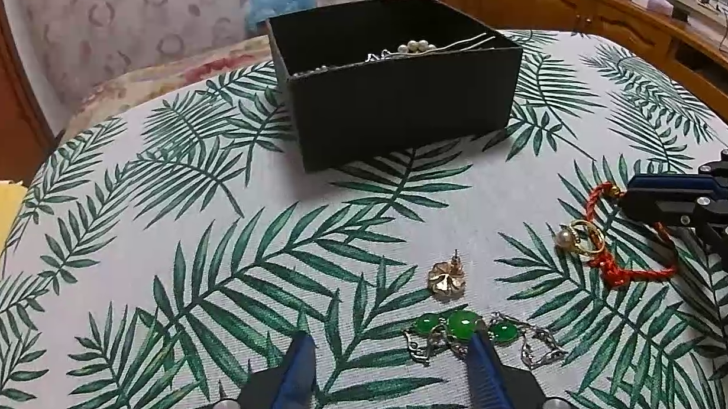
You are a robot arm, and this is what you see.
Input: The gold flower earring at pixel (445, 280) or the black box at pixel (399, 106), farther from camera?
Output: The black box
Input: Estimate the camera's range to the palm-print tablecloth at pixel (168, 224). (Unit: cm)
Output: 16.8 cm
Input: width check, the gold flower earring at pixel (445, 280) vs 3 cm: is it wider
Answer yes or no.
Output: No
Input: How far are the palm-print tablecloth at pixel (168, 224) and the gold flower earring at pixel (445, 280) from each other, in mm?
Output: 144 mm
